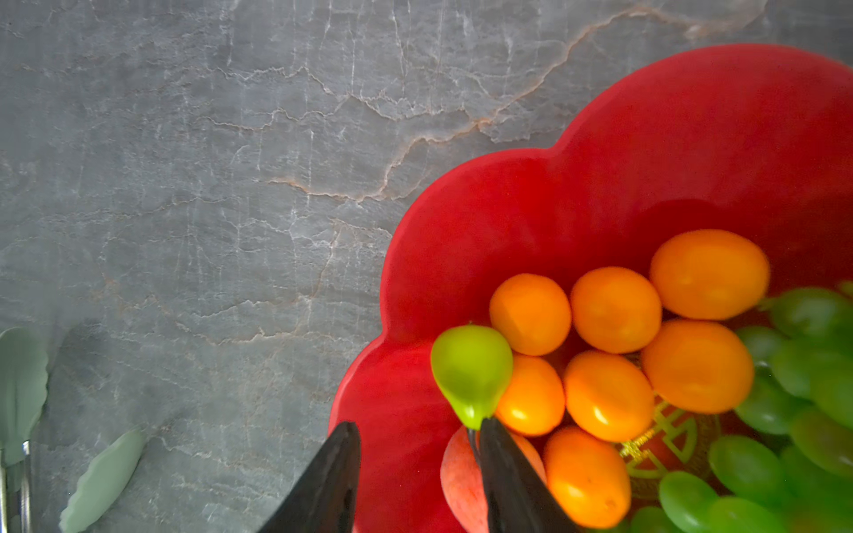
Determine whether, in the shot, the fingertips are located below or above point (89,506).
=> Above.
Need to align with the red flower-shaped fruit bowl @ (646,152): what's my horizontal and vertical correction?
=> 3.3 in to the right; 2.9 in up.
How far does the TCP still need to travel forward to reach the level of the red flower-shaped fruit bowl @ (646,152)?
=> About 2.0 in.
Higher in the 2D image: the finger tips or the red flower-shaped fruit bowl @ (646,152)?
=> The red flower-shaped fruit bowl @ (646,152).
